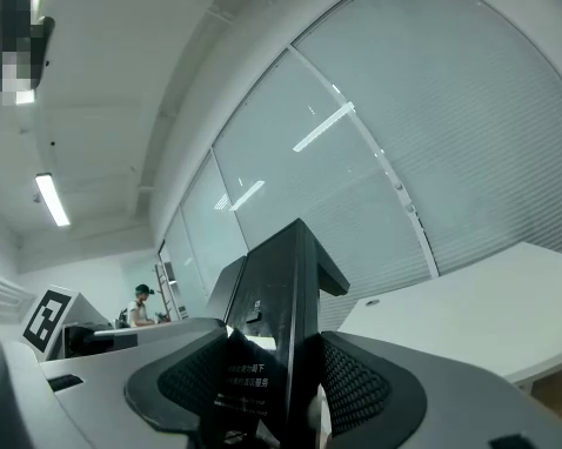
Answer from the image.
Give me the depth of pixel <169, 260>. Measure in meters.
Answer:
2.756
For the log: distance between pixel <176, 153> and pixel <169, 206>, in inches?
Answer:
31.9
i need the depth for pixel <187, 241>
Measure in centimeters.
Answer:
214.4
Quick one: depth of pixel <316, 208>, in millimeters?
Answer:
1001
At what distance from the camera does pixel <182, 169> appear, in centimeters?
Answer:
206.4
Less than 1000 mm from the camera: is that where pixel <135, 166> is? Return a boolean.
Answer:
False
